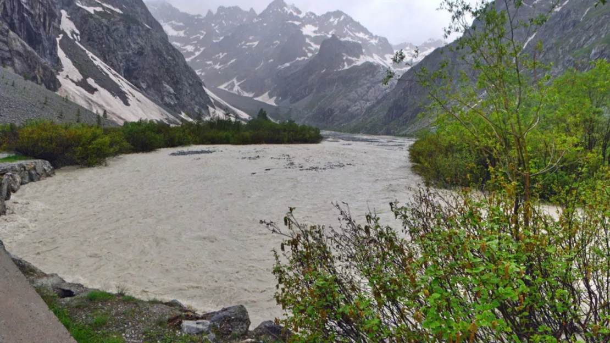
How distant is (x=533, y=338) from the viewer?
205 cm

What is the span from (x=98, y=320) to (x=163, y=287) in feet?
7.80

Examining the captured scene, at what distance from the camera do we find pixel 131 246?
8.66 metres

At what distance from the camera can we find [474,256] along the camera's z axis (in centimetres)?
259

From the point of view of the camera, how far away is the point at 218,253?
850 cm

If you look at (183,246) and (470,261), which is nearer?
(470,261)

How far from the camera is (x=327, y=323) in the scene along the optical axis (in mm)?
3213

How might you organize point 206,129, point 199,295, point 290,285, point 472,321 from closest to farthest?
point 472,321 → point 290,285 → point 199,295 → point 206,129

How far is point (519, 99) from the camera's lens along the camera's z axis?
161 inches

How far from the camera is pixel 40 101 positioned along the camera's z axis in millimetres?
42000

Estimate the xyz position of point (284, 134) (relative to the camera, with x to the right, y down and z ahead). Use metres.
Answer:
(-3.07, -5.53, 46.56)

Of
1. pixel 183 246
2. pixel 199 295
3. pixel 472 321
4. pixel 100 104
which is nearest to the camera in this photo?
pixel 472 321

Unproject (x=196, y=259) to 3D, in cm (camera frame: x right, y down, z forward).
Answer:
(-282, 229, 811)

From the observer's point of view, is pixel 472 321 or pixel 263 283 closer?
pixel 472 321

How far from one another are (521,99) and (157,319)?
655 cm

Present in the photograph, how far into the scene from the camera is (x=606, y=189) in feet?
10.8

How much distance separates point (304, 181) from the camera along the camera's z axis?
17.5 meters

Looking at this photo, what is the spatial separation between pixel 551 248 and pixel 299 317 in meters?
2.30

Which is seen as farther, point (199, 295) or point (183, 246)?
point (183, 246)

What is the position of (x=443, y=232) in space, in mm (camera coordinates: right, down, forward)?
(1213, 536, 2730)

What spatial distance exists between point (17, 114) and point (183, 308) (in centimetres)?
4185

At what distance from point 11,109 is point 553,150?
47.4 meters

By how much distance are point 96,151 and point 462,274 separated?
22.9m
